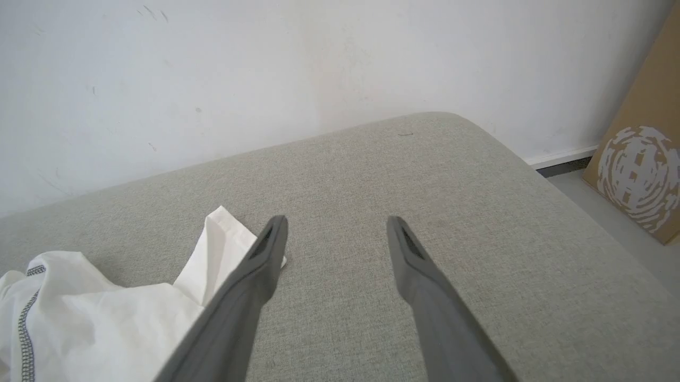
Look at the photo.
Which sits in front relative to the camera, pixel (323, 108) or pixel (494, 134)?
Answer:
pixel (323, 108)
If you measured from the camera, would pixel (444, 106) or pixel (566, 205) be closer?
Answer:
pixel (566, 205)
In this picture, how far from the camera is pixel (260, 33)? Measure in millimetres. Leave out the unit.
Answer:
417
Please verify whether the lens is less than 200 mm from pixel (427, 29).
Answer:
No.
I'd like the distance from the camera to pixel (215, 20). Measure in millimetres. Leave out the unit.
Answer:
397
Measure the straight-line distance from pixel (444, 106) to pixel (323, 108). Measure in millimetres. Leave out the unit.
Answer:
254
